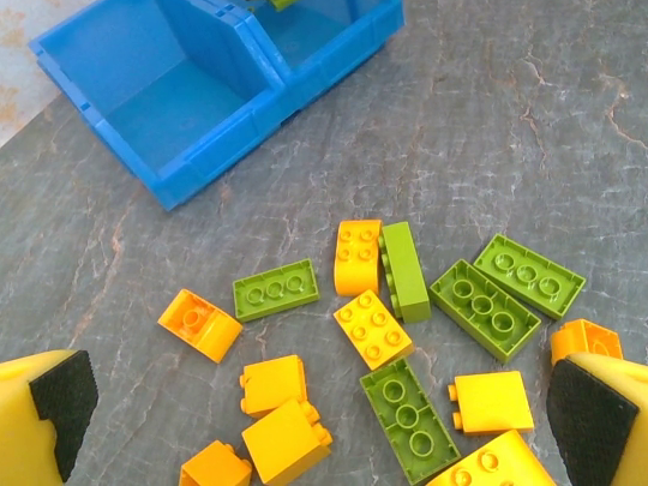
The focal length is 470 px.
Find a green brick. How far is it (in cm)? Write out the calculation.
Position in the image: (421, 443)
Endpoints: (385, 432), (434, 408)
Size in the image = √((434 - 385)² + (432 - 408)²) = 55 px
Real size ≈ 3.2 cm
Depth = focal length × real size / size in the image = 470 × 3.2 / 55 = 27.3 cm
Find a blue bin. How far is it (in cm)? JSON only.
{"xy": [181, 72], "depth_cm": 57.8}
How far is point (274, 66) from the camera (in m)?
0.422
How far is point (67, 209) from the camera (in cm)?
48.7
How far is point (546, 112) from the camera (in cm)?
40.7
